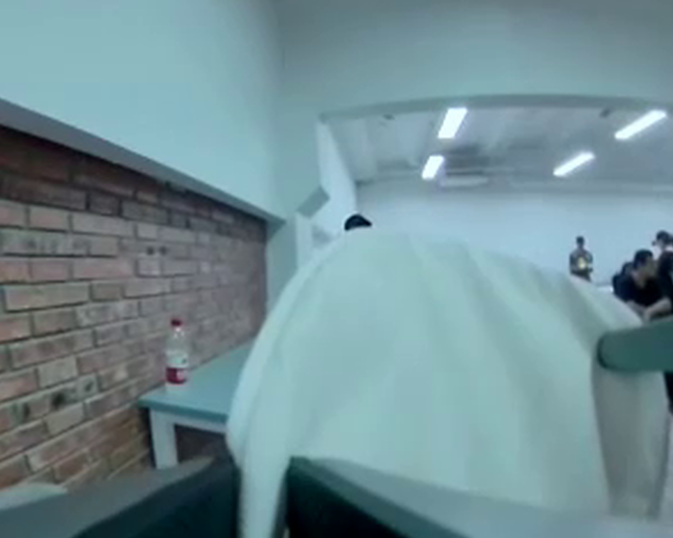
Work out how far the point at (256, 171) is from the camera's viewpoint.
1542 millimetres.
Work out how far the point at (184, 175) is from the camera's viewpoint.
954 millimetres.
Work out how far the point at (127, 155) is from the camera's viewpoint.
721 millimetres.
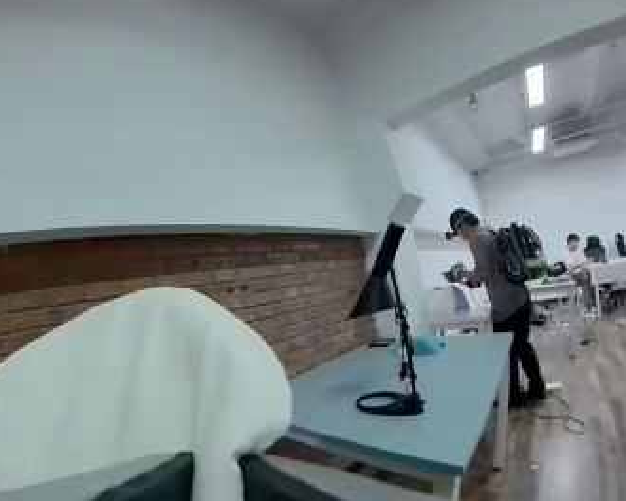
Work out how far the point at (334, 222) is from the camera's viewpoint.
1542 millimetres.
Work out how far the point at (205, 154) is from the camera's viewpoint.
1008 millimetres.
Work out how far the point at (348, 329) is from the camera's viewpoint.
1654 millimetres.
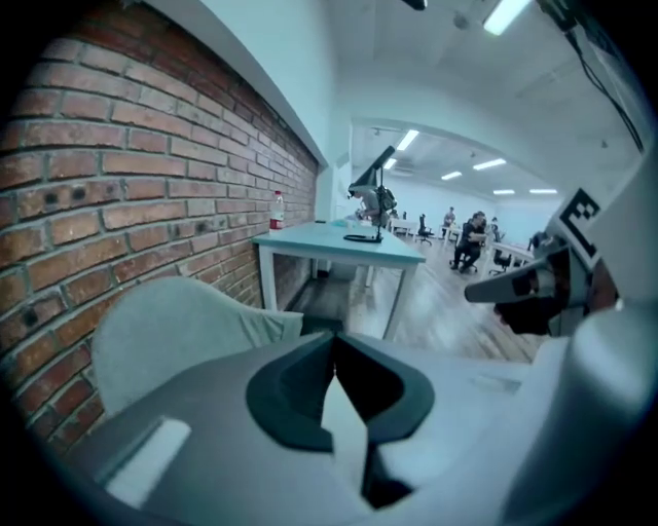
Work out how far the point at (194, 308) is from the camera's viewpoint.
241 millimetres.
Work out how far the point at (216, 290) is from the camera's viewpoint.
299 millimetres.
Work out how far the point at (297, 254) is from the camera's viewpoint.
704 millimetres.
